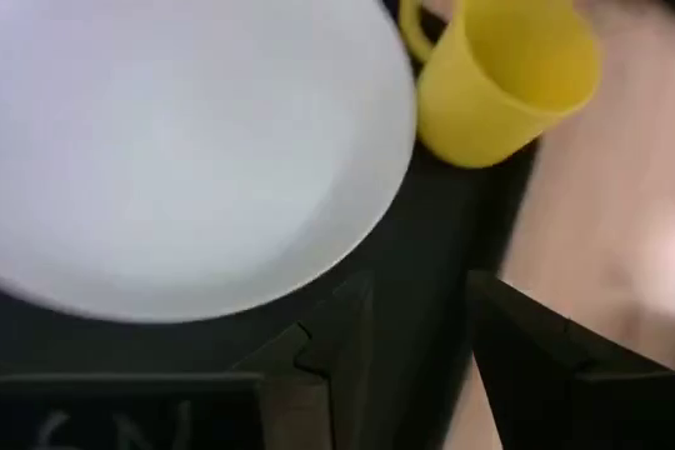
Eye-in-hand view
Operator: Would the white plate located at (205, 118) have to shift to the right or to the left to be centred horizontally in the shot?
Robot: Right
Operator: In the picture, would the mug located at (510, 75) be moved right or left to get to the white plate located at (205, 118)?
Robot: Left
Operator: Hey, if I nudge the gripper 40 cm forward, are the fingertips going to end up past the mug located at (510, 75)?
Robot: Yep
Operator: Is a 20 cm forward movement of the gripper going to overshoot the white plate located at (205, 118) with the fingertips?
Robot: Yep
